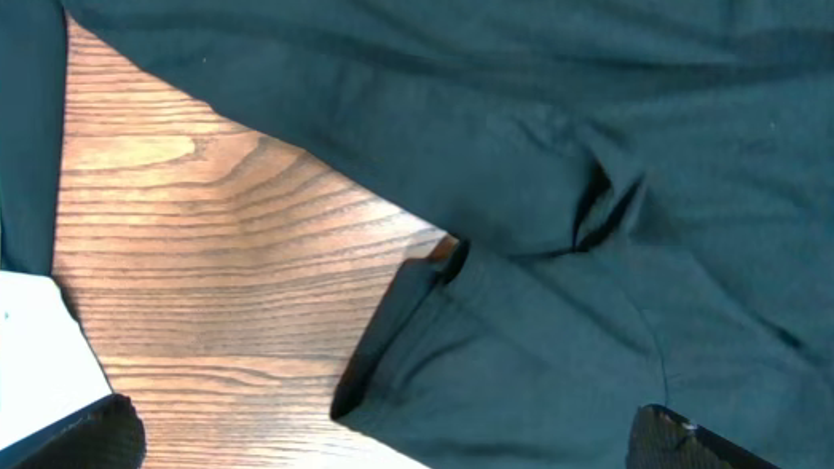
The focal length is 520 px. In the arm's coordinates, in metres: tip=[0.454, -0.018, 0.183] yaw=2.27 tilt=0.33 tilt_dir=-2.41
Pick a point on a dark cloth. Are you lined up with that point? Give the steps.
Dark cloth: pixel (616, 109)
Where the gripper would land: (387, 259)
Error right in the image ≈ 0.118 m
Error up in the image ≈ 0.081 m
Image right, in the arm's axes = (cos(yaw), sin(yaw)) = (cos(2.27), sin(2.27)) = (-0.644, 0.765)
Image up, in the arm's axes = (-sin(yaw), cos(yaw)) = (-0.765, -0.644)
Move = error right * image right + error up * image up = 0.118 * (-0.644, 0.765) + 0.081 * (-0.765, -0.644) = (-0.138, 0.038) m
Target = tip + move = (0.454, -0.018) + (-0.138, 0.038) = (0.316, 0.020) m
Distance to move = sqrt((-0.138)^2 + 0.038^2) = 0.143 m
Lined up (within 0.02 m)? 0.143 >= 0.02, so no
